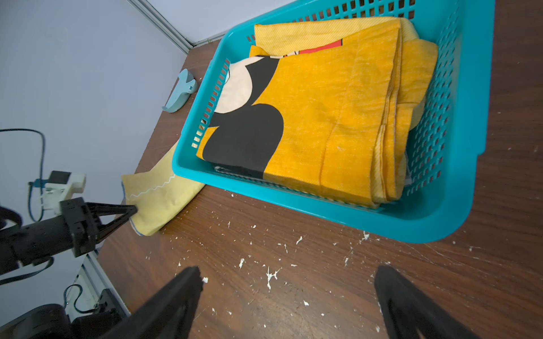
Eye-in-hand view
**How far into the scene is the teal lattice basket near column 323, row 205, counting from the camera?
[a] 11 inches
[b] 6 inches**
[b] 6 inches

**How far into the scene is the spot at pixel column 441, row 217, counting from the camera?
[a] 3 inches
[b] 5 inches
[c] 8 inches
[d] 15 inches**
[b] 5 inches

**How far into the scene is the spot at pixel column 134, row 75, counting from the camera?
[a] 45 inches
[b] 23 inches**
[b] 23 inches

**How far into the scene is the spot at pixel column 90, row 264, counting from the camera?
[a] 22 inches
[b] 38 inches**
[a] 22 inches

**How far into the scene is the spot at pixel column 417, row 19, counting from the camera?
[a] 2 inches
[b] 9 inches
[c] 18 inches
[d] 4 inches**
[b] 9 inches

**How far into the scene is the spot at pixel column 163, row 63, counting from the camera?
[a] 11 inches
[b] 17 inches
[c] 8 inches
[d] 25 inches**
[d] 25 inches

